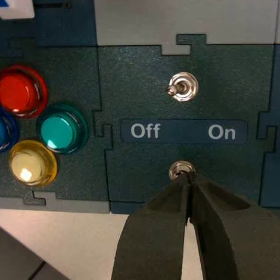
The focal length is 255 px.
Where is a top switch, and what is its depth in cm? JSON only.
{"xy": [181, 88], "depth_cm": 14.5}
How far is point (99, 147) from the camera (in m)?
0.159
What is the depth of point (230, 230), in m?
0.075
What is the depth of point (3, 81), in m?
0.144
